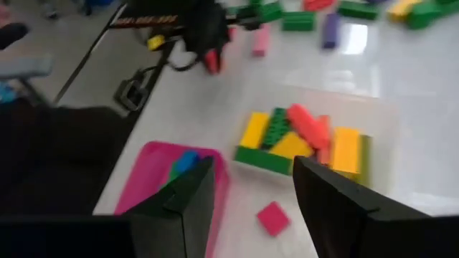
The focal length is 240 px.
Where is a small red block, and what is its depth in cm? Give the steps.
Location: (275, 221)
Opposite edges: (265, 208), (282, 230)
Size in the image = √((282 − 265)² + (230 − 208)²) = 28 px
Physical size ≈ 3.1 cm
Depth = focal length × physical size / size in the image = 240 × 3.1 / 28 = 26.6 cm
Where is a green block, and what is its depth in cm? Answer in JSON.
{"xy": [254, 157], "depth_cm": 29.6}
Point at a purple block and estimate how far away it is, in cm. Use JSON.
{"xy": [332, 18], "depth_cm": 43.2}
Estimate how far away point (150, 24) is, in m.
1.83
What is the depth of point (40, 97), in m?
1.02
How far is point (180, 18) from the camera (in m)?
0.35
